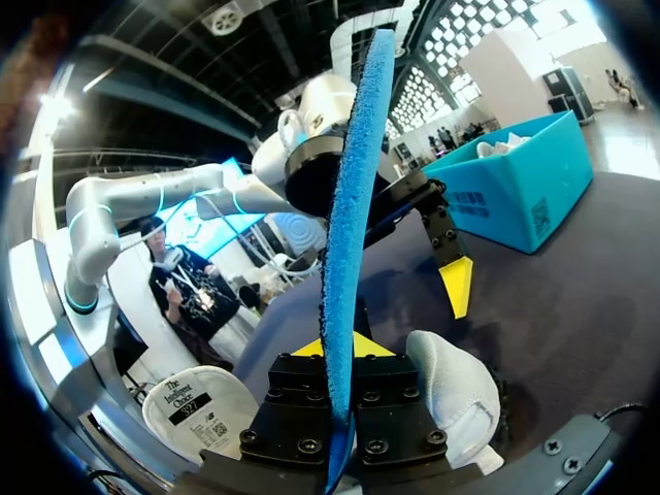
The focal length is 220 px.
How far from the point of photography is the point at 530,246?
0.214 metres

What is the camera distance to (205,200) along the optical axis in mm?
487

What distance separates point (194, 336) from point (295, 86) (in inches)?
257.08

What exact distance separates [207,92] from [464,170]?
6188 millimetres

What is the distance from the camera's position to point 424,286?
1.100 feet

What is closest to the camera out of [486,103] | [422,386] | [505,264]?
[422,386]

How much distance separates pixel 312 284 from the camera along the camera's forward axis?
721mm

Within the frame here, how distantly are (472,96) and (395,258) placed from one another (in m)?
6.700

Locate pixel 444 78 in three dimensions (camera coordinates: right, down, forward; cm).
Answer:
(308.7, -537.7, 451.6)

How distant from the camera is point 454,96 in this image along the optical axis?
4.679 meters

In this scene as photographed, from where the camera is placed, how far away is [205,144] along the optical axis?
4.713 metres

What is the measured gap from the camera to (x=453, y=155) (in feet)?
1.676

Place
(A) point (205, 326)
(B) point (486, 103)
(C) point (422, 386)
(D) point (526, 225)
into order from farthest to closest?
(B) point (486, 103) > (A) point (205, 326) > (D) point (526, 225) > (C) point (422, 386)

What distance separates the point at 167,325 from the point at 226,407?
3.330 meters

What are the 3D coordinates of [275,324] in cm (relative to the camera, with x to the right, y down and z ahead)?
(-19.9, 20.5, 58.3)

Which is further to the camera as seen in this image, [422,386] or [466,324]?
[466,324]

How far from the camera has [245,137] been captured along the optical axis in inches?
215.36

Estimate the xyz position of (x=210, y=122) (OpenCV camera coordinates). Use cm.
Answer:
(-346.1, -340.1, 406.6)

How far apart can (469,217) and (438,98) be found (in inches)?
293.47

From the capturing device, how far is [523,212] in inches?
7.97

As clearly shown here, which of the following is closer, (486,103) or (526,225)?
(526,225)

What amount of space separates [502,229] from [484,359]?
0.658 ft

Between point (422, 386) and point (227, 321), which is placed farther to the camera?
point (227, 321)
